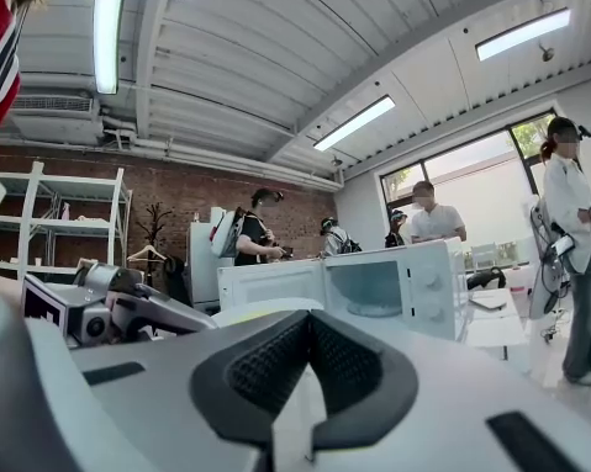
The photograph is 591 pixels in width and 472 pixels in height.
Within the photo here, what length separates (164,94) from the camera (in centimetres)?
122.1

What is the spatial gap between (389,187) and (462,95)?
1.778 meters

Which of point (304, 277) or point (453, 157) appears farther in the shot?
point (453, 157)

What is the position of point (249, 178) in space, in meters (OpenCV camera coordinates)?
(-0.659, -0.818, 2.550)

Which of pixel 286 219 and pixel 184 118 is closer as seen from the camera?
pixel 184 118

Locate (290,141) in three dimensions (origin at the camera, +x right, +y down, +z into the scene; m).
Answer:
(-0.070, -1.121, 2.038)

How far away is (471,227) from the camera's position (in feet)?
6.359

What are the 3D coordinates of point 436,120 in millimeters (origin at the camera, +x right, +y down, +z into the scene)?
(1873, -1531, 1817)

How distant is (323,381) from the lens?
0.092 metres

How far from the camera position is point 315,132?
2.140 meters

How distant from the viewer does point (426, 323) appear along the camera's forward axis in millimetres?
304

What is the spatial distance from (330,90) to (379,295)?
1.860 meters

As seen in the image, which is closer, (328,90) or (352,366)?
(352,366)

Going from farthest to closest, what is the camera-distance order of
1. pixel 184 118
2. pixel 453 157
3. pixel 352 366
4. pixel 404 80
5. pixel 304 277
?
pixel 453 157 > pixel 184 118 > pixel 404 80 > pixel 304 277 > pixel 352 366

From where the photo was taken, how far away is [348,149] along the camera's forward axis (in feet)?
8.496

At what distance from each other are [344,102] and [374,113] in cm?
29.9

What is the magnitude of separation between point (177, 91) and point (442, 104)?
2.896m

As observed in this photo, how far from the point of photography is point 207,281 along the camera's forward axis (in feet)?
5.066

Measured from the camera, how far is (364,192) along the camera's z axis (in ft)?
10.155

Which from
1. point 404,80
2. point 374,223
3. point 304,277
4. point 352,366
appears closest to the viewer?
point 352,366

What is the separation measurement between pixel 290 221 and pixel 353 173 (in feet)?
4.792

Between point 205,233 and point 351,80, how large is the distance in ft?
6.227

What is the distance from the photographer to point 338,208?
3553mm
